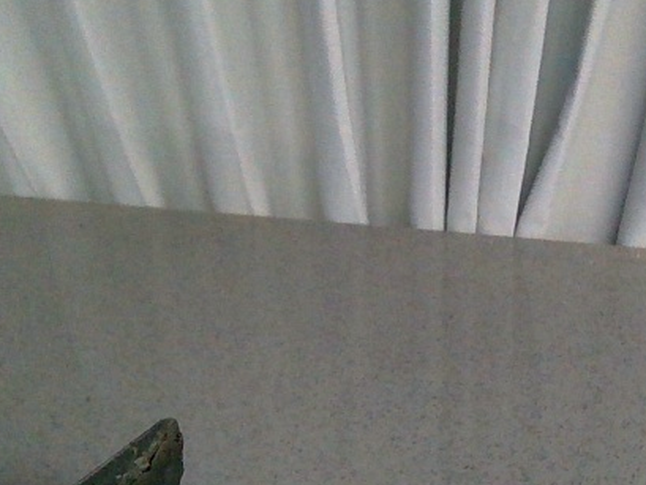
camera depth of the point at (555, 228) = 63 centimeters
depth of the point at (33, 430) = 45 centimeters
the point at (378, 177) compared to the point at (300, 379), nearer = The point at (300, 379)
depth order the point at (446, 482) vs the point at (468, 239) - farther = The point at (468, 239)
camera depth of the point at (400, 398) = 44 centimeters
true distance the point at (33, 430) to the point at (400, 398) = 26 centimeters
